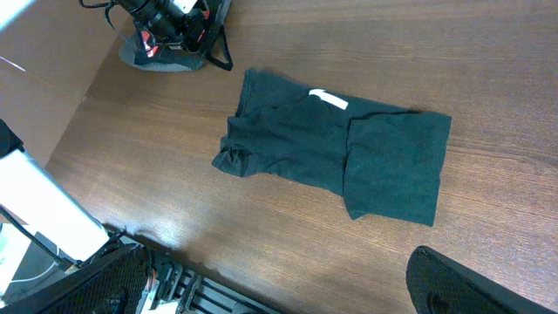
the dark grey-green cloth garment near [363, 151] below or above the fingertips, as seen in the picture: above
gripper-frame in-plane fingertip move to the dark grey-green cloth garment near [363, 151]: 14.1 centimetres to the right, 11.6 centimetres down
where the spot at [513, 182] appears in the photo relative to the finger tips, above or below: above
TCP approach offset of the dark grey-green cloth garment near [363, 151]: 35.9 centimetres
